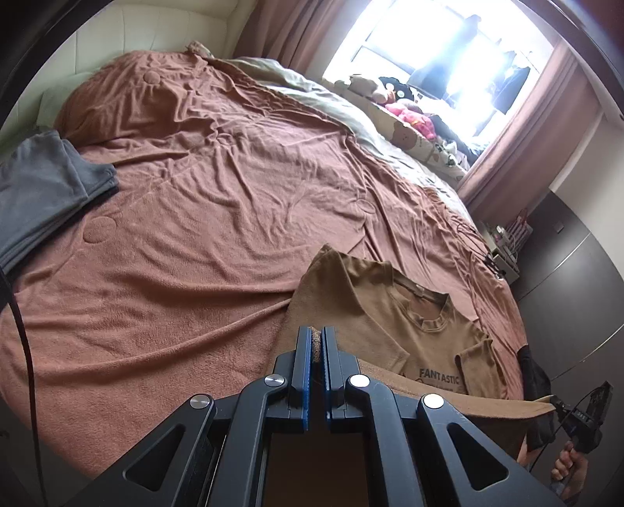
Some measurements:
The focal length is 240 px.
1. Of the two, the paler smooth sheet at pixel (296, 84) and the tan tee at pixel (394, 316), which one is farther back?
paler smooth sheet
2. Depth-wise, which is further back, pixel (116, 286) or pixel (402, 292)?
pixel (402, 292)
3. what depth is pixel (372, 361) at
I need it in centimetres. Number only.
29.3
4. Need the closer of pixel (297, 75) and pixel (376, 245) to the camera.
pixel (376, 245)
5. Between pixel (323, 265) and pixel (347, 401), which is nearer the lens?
pixel (347, 401)
